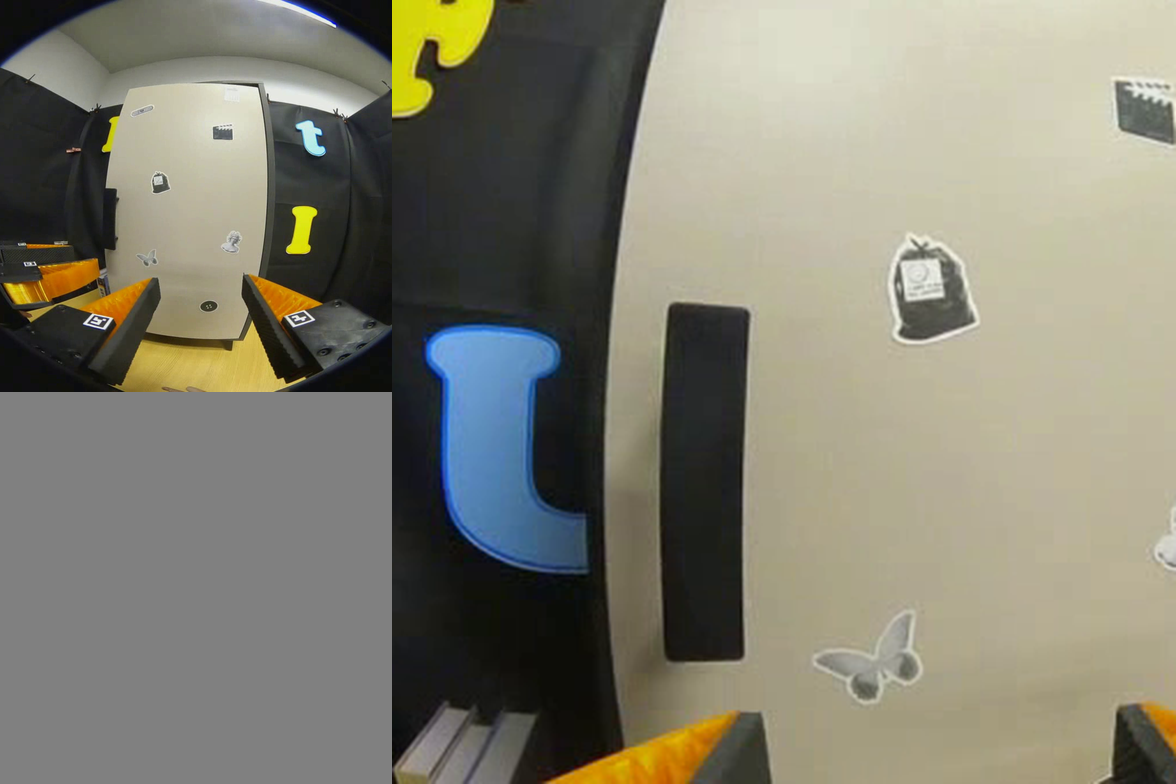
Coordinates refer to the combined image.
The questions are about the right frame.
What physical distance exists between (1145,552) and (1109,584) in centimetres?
2.6

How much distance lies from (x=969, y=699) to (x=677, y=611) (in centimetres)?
14.3

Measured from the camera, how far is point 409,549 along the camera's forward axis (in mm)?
750

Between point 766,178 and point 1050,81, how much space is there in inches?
6.02

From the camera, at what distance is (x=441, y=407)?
767 mm

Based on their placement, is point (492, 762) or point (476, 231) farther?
point (476, 231)

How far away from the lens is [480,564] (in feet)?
2.491

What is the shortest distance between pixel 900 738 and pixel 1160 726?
0.216m

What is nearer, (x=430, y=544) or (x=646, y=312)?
(x=646, y=312)

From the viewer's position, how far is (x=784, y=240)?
310 mm

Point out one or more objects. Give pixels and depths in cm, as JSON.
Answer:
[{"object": "tall pale grey cabinet", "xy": [945, 455], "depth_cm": 31.2}, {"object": "butterfly sticker", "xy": [875, 667], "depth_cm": 30.7}, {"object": "long black vertical handle", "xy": [704, 480], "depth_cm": 30.1}]

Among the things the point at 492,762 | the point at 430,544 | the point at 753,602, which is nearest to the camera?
the point at 753,602

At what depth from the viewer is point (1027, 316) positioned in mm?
315

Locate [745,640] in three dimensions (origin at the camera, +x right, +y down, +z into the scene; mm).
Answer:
(-20, 120, 301)

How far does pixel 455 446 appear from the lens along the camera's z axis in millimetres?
765

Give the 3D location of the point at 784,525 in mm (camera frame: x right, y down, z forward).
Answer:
(-1, 63, 304)

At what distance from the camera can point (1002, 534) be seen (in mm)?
314

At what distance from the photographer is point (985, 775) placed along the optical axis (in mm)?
313
